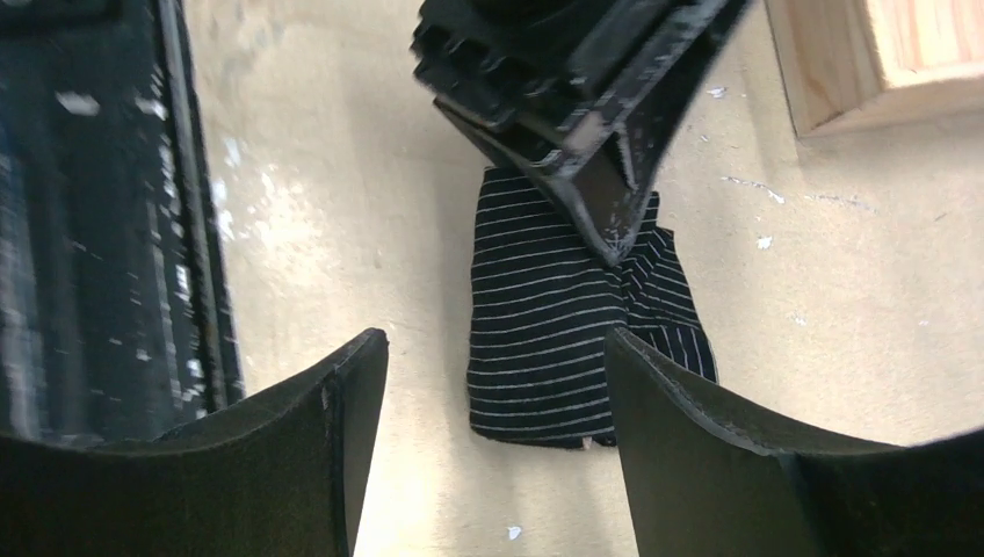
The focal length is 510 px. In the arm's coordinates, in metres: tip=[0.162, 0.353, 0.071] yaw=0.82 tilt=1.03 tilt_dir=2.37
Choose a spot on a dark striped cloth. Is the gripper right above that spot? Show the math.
Dark striped cloth: pixel (551, 298)
Going straight down, the gripper lands at: (494, 341)
Offset right in the image ≈ 0.021 m
Offset up in the image ≈ 0.016 m
Image right, in the arm's axes = (cos(yaw), sin(yaw)) = (cos(0.82), sin(0.82)) = (0.682, 0.731)
Image up, in the arm's axes = (-sin(yaw), cos(yaw)) = (-0.731, 0.682)
Move = offset right · image right + offset up · image up = 0.021 · (0.682, 0.731) + 0.016 · (-0.731, 0.682) = (0.003, 0.026) m
Goal = tip + move = (0.162, 0.353) + (0.003, 0.026) = (0.165, 0.379) m
Distance to move = √(0.003² + 0.026²) = 0.026 m
Lined up (within 0.02 m)? 0.026 ≥ 0.02, so no
